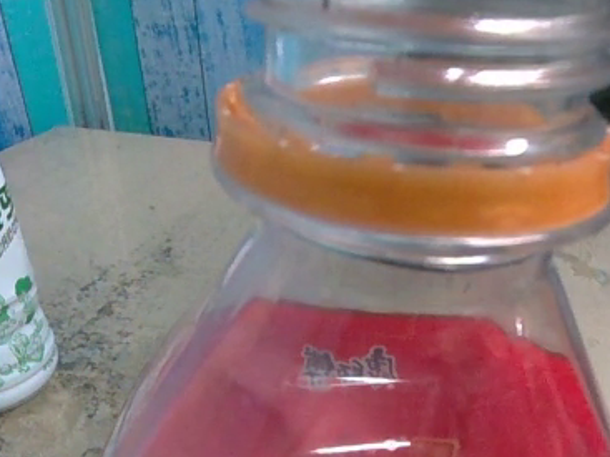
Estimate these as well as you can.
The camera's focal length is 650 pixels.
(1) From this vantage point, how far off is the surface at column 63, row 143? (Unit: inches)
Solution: 28.4 in
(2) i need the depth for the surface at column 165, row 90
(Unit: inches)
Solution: 31.1 in
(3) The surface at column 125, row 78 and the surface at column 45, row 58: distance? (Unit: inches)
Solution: 3.4 in
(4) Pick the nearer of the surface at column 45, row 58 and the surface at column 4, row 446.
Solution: the surface at column 4, row 446
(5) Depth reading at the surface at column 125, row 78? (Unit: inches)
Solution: 31.6 in
